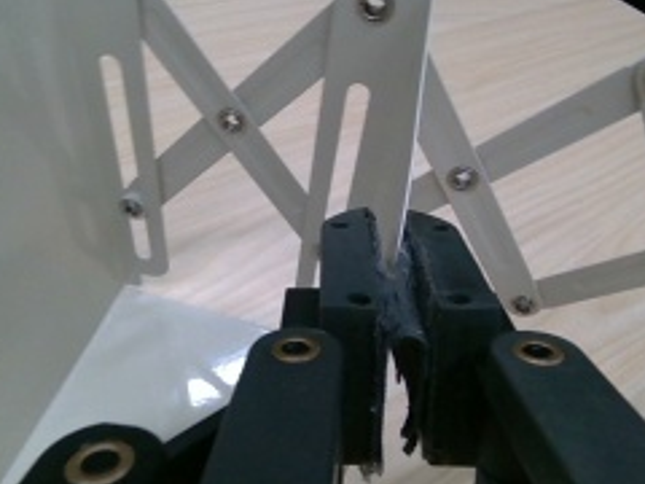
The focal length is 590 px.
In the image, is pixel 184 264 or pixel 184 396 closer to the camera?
pixel 184 396

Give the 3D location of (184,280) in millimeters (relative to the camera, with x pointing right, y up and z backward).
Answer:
(-62, -17, -265)

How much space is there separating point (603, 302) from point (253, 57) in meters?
0.263

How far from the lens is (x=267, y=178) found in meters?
0.193

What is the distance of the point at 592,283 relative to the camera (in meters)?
0.178

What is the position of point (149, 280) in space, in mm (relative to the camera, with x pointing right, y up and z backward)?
(-77, -17, -263)

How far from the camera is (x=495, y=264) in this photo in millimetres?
181

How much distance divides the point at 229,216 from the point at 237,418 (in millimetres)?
238

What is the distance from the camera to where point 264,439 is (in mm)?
58

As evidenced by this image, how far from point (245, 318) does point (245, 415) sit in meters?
0.196

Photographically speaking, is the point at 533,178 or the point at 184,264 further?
the point at 533,178

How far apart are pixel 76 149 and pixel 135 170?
0.111 m

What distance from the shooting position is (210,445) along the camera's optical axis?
69 millimetres

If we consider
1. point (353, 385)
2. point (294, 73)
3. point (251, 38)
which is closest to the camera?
point (353, 385)

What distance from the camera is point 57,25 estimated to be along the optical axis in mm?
173

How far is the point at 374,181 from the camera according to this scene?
0.142 m

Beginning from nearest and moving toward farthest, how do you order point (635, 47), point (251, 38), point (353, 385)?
point (353, 385), point (251, 38), point (635, 47)

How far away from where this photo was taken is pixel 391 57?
0.126 meters

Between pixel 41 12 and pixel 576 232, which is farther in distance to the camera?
pixel 576 232

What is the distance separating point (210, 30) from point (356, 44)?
1.013 ft

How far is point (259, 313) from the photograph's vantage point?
258 mm

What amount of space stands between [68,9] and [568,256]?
0.824 feet

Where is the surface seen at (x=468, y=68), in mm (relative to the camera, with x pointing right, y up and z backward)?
(104, 124, -411)
